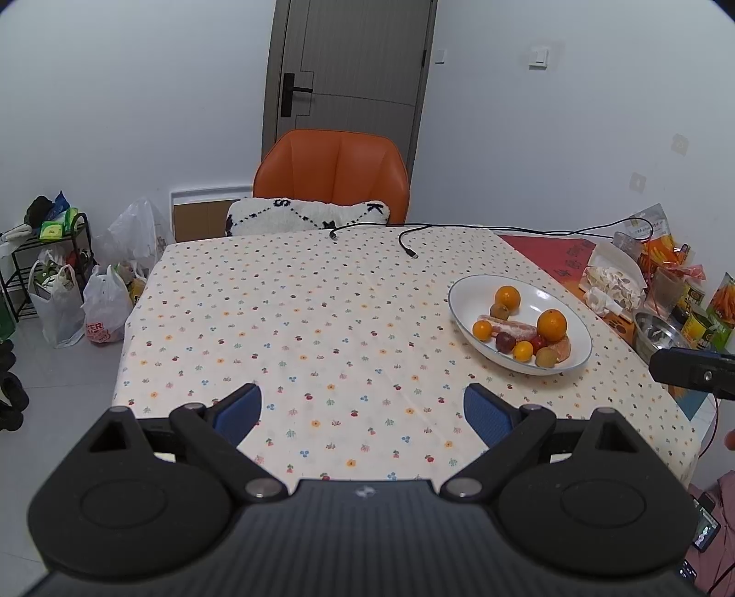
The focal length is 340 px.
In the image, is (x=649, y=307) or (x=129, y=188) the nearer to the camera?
(x=649, y=307)

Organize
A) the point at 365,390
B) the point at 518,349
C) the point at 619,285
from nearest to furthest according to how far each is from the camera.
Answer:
the point at 365,390 < the point at 518,349 < the point at 619,285

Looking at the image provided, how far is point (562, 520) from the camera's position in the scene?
0.04 metres

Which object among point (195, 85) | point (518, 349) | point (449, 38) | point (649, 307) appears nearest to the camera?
point (518, 349)

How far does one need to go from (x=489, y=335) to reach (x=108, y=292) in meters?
1.40

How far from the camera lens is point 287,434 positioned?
10.75 inches

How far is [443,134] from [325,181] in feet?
3.04

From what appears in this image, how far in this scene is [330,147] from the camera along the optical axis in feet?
3.26

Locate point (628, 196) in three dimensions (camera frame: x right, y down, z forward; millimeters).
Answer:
(799, -340, 774)

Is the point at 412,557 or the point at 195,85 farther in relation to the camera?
the point at 195,85

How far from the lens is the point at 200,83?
4.057ft

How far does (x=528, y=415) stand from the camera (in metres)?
0.09

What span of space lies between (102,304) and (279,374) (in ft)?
4.16

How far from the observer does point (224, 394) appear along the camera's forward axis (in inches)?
11.67

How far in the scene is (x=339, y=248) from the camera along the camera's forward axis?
0.59 m

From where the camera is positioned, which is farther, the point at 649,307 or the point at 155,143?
the point at 155,143

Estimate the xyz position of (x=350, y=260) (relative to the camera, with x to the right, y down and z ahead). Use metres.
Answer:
(-0.025, -0.077, 0.556)

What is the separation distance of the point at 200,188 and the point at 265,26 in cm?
90.2

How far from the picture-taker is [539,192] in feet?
3.65

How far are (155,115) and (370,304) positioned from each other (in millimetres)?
1579

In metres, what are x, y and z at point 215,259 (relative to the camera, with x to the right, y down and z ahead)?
(-0.241, -0.077, 0.510)

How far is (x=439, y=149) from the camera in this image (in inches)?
64.54

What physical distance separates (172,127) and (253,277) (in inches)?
55.50
